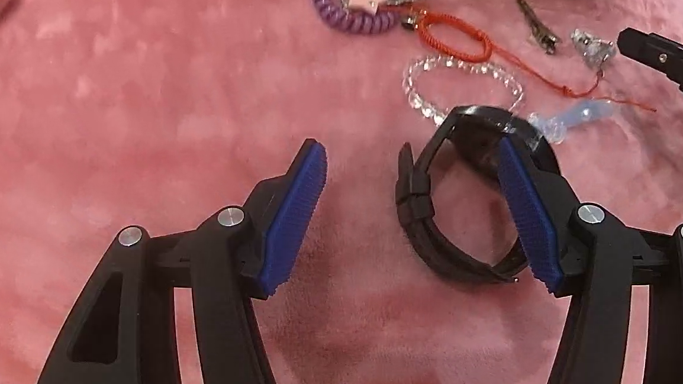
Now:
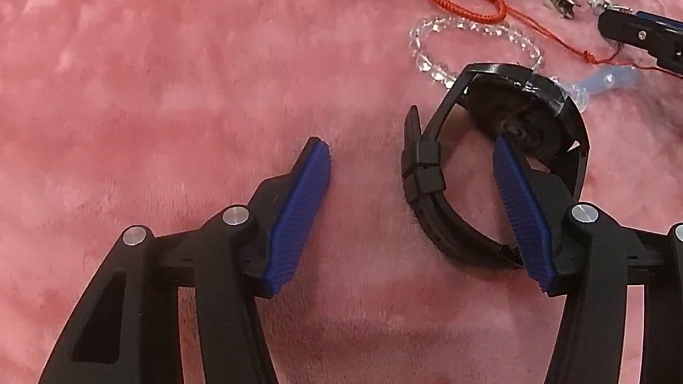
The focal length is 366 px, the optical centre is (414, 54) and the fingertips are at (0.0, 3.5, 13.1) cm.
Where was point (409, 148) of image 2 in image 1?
[403, 180]
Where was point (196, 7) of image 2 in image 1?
[206, 41]
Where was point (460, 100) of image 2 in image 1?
[448, 136]
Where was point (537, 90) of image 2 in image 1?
[515, 130]
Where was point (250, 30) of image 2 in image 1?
[257, 65]
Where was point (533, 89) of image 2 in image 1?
[512, 129]
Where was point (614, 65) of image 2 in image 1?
[591, 99]
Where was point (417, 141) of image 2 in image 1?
[410, 173]
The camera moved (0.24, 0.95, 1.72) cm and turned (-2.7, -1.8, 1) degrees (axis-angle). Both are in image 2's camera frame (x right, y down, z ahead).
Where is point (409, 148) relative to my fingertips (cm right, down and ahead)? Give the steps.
In image 1: (403, 180)
Lens distortion: too large to triangulate
Estimated depth: about 11.7 cm
Right of the camera = (x - centre x) * depth / focal length = (409 - 414) * 11.7 / 366 = -0.2 cm
Down from the camera = (y - centre y) * depth / focal length = (148 - 54) * 11.7 / 366 = 3.0 cm
Offset = (right, down, depth) - fingertips = (-0.2, 3.0, 11.7) - (0.0, 3.5, 13.1) = (-0.2, -0.5, -1.4) cm
Between the fingers? yes
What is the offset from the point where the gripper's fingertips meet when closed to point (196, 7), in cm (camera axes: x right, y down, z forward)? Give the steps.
In image 1: (206, 41)
Lens distortion: too large to triangulate
Estimated depth: about 14.2 cm
Right of the camera: about -9.8 cm
Down from the camera: about -2.1 cm
Offset = (right, down, depth) - fingertips = (-9.8, -2.1, 14.2) - (0.0, 3.5, 13.1) = (-9.8, -5.6, 1.1) cm
Between the fingers? no
